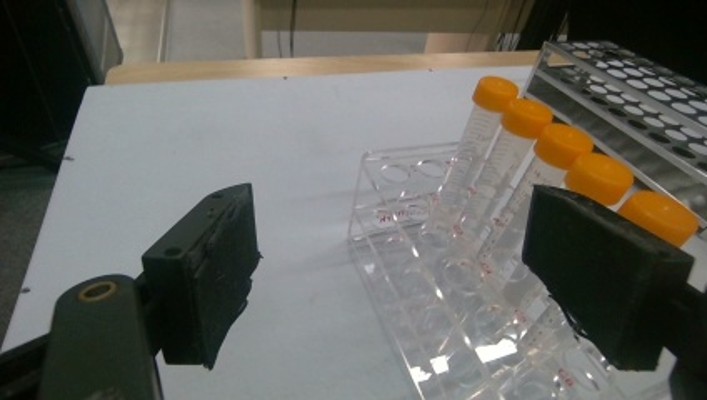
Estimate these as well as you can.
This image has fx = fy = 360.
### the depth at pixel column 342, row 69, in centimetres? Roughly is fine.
The depth is 51 centimetres.

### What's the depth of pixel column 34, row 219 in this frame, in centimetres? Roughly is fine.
I'd say 106 centimetres.

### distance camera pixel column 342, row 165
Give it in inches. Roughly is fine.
The depth is 12 inches.

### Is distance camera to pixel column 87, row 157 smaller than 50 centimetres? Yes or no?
yes

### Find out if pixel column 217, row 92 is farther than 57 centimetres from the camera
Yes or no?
no

